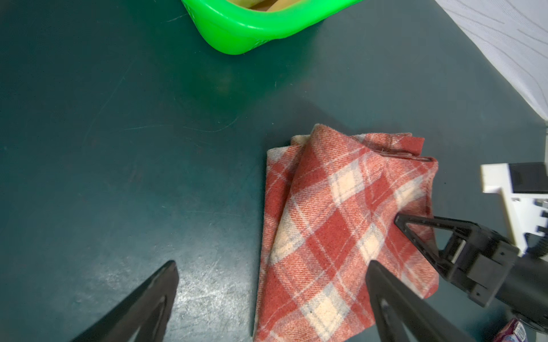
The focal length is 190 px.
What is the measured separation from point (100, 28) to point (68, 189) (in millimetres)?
139

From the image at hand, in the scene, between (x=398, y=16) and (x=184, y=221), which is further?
(x=398, y=16)

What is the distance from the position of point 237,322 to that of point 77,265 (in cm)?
15.4

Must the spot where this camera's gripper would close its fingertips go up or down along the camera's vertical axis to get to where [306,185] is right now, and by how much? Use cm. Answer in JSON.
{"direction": "up", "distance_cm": 3.2}

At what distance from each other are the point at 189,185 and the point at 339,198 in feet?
0.525

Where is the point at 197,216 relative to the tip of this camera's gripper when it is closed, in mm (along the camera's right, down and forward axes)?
(-75, -3, 101)

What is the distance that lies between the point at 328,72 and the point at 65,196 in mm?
311

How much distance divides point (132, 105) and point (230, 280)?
190 mm

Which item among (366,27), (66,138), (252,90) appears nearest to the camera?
(66,138)

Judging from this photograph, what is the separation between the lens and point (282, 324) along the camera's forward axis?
0.644 ft

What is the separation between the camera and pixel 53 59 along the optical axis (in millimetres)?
163

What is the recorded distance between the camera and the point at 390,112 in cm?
30.6

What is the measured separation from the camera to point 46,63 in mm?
161

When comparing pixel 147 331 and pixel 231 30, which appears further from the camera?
pixel 231 30

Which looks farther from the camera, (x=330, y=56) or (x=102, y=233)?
(x=330, y=56)

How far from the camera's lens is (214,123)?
0.681ft

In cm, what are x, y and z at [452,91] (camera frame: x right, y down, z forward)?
(35.1, -13.5, 37.2)

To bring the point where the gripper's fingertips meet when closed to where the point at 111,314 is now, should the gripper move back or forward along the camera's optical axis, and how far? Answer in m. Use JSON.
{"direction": "back", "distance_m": 0.031}

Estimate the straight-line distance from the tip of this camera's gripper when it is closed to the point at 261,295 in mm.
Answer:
135

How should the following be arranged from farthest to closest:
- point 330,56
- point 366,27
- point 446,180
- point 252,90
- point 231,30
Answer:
point 446,180 → point 366,27 → point 330,56 → point 252,90 → point 231,30

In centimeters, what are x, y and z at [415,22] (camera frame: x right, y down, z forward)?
(26.1, -24.4, 34.7)

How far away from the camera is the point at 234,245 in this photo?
20.6cm

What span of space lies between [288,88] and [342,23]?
0.462 feet

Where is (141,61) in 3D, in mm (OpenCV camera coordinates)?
(-126, -96, 187)

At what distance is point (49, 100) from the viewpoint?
161 millimetres

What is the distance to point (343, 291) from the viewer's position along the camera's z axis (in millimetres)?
217

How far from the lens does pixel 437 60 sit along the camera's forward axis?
1.188 feet
